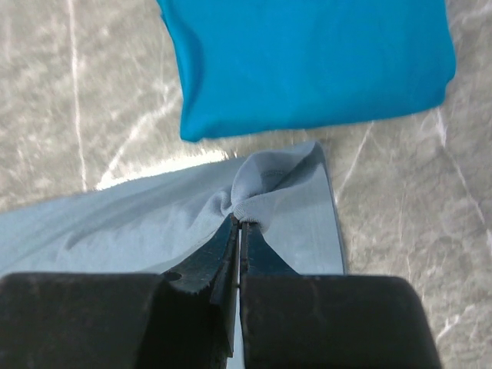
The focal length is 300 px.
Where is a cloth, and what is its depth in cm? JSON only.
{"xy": [272, 64], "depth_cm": 22.8}
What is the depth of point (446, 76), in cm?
21.0
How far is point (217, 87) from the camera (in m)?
0.238
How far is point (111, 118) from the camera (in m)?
0.297
